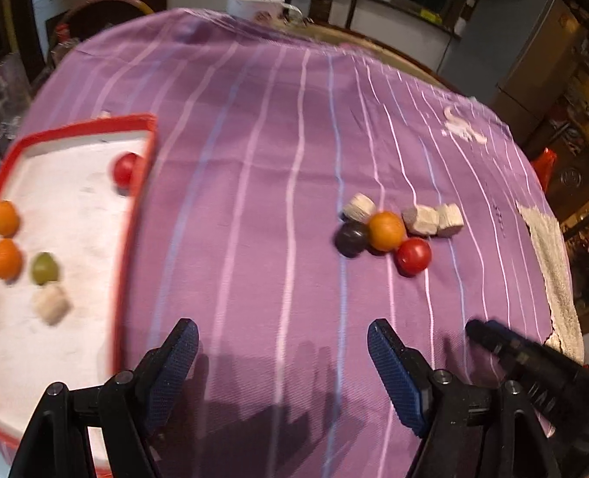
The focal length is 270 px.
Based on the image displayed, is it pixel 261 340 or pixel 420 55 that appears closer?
pixel 261 340

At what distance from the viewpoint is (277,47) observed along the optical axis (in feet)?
1.29

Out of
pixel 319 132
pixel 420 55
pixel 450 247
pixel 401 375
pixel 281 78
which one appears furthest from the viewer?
pixel 420 55

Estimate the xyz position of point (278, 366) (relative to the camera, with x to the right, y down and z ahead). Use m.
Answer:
(-0.010, 0.083, 0.160)

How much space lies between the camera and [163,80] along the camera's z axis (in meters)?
0.27

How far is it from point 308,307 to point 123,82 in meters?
0.35

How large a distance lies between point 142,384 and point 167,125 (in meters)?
0.26

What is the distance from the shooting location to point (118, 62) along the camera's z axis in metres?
0.26

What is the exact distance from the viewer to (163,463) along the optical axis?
0.355ft

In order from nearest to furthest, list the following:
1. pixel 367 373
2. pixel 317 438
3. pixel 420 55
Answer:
pixel 317 438, pixel 367 373, pixel 420 55

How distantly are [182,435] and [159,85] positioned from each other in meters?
0.36

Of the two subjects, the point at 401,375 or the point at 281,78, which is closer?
the point at 401,375

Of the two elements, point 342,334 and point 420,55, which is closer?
point 342,334

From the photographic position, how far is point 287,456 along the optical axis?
0.424 feet

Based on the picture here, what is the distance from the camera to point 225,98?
279mm

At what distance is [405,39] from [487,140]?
1.39 metres

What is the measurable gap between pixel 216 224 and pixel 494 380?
0.30 metres

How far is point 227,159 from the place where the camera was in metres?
0.23

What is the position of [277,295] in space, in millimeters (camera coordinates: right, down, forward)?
(-12, 40, 184)

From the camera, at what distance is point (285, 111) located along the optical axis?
29.1cm

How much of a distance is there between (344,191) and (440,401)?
0.20 metres

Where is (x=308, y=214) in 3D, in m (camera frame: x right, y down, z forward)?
(0.012, -0.021, 0.223)

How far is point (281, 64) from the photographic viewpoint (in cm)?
36.1
